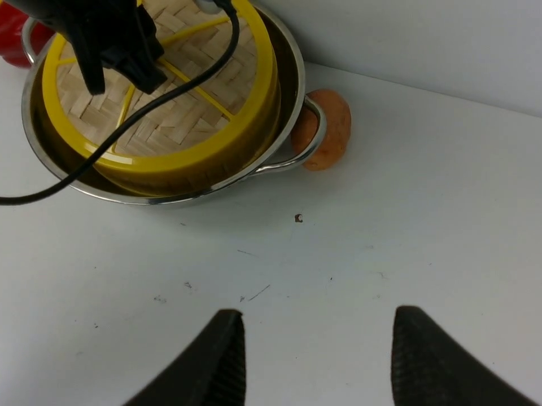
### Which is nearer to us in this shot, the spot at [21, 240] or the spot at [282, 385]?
spot at [282, 385]

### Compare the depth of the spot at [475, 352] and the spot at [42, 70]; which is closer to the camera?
spot at [475, 352]

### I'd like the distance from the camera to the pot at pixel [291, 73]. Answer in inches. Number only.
20.7

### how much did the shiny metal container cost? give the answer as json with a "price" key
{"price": "can't tell from the photo"}

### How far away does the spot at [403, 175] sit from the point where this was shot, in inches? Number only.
21.2

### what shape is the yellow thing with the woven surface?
it's round.

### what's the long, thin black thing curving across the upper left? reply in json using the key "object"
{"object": "cable"}

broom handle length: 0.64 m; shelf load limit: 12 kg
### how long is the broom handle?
the broom handle is 0.64 m long.

